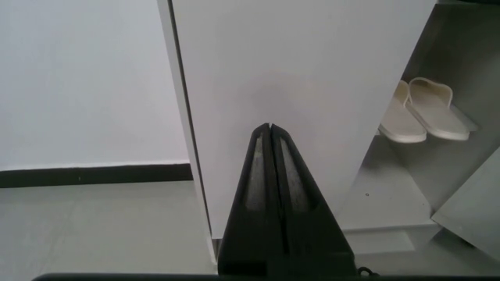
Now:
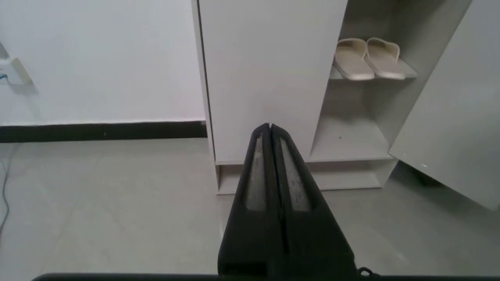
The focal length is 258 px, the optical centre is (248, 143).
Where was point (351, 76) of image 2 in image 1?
[396, 136]
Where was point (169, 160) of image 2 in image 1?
[155, 213]
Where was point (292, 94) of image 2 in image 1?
[314, 168]
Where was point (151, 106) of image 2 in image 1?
[133, 148]
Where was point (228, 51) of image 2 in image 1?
[222, 121]
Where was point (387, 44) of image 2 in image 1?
[435, 85]
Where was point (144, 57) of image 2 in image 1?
[121, 94]
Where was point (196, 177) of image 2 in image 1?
[187, 237]
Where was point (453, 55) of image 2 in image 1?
out of view
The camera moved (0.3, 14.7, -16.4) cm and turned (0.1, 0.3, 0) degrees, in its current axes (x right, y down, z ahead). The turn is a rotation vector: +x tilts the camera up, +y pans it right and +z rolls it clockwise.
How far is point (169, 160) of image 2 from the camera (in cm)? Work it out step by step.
Match in image 1: (155, 213)
Lens distortion: small
With the camera's turn undone = (155, 213) rotated by (-0.1, -0.3, 0) degrees = (153, 214)
Shift in y = 214 - 160 = 54 px
Pixels from centre = 214 - 143 = 71 px
Depth = (focal length × move down - pixels from centre × move ahead) / shift = (258 × 14.7 - 71 × (-16.4)) / 54 = (3792.6 - (-1164.4)) / 54 = 4957 / 54 = 91.8 cm
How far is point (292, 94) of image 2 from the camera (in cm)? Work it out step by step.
Match in image 1: (314, 168)
Lens distortion: small
With the camera's turn undone = (314, 168) rotated by (-0.1, -0.3, 0) degrees = (313, 168)
Shift in y = 168 - 94 = 74 px
Pixels from centre = 168 - 143 = 25 px
Depth = (focal length × move down - pixels from centre × move ahead) / shift = (258 × 14.7 - 25 × (-16.4)) / 74 = (3792.6 - (-410)) / 74 = 4202.6 / 74 = 56.8 cm
